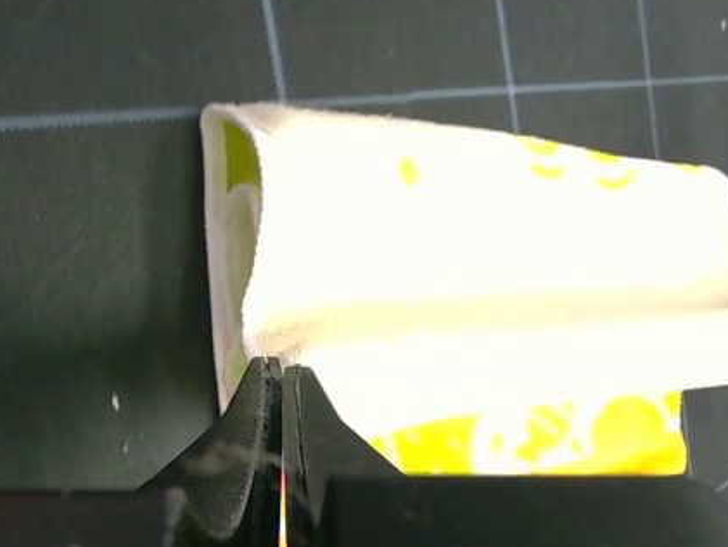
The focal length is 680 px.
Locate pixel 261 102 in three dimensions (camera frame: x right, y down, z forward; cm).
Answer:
(-3.1, -5.1, 20.2)

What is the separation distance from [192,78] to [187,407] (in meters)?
0.092

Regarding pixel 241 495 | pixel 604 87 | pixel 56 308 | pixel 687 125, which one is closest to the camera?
pixel 241 495

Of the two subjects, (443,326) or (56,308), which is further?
(443,326)

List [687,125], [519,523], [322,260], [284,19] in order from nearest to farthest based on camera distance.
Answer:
[519,523], [322,260], [284,19], [687,125]

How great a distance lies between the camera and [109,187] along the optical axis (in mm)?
172

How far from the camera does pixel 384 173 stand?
0.202m

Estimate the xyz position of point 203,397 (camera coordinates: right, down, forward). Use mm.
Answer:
(-45, 35, 187)

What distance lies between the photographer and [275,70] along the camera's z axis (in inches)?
8.11

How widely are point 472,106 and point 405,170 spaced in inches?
2.67

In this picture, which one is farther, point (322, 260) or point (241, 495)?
point (322, 260)

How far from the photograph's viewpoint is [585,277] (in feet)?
0.869

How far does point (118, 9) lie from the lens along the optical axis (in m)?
0.175

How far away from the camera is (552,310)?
242mm

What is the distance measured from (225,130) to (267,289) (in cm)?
4.6

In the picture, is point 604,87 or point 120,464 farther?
point 604,87

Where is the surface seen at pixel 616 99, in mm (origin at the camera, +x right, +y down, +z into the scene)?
(114, -79, 324)

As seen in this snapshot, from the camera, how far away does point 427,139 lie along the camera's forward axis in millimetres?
219

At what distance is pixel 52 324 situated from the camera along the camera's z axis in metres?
0.161

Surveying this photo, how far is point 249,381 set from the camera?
0.418 ft

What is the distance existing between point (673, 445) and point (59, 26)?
0.301 meters

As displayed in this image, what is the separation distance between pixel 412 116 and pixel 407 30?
0.099ft

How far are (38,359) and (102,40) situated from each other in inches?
3.28
